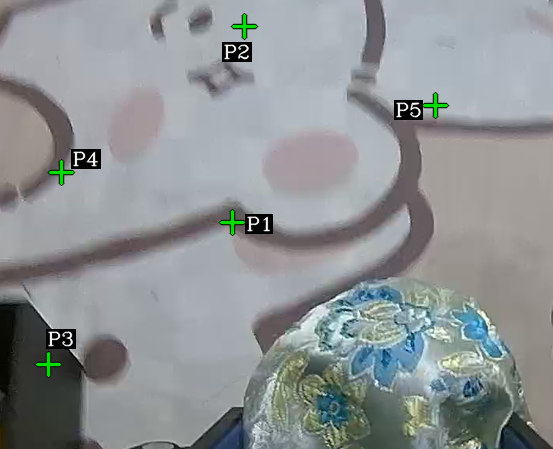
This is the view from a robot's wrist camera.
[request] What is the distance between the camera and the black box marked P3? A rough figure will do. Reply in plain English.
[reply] It's roughly 19 centimetres from the lens.
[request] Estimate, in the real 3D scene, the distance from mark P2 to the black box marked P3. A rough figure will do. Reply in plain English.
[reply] Estimated: 24 centimetres.
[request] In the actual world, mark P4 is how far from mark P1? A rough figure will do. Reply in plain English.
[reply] Approximately 9 centimetres.
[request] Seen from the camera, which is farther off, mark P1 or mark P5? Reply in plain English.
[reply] Mark P5, it's more distant.
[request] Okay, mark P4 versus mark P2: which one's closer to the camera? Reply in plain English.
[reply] Mark P4, I think.
